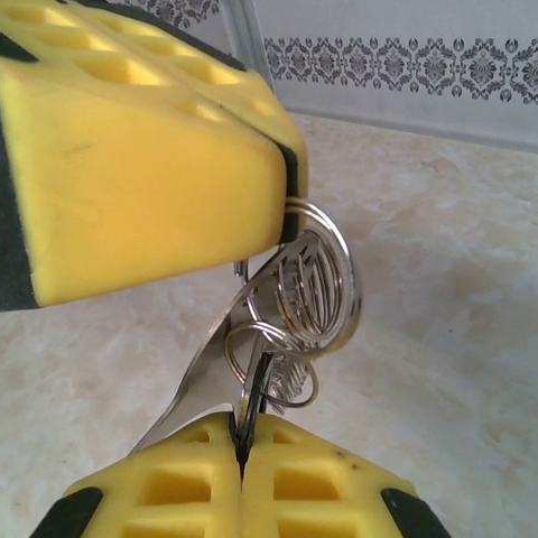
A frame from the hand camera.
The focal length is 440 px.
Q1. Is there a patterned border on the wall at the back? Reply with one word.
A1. Yes

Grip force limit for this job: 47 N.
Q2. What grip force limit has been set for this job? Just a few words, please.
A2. 47 N

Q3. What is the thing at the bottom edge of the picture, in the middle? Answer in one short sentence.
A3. It's a pair of yellow and black gripper fingers pressed together.

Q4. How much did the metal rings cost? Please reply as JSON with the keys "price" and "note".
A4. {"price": null, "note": "The photo doesn't show what the rings cost, so I can't tell."}

Q5. to point at the point at <249, 411> how must the gripper move in left right and up down
Answer in metres. Just the number. Count left and up as positive.
A5. (-0.001, 0.008)

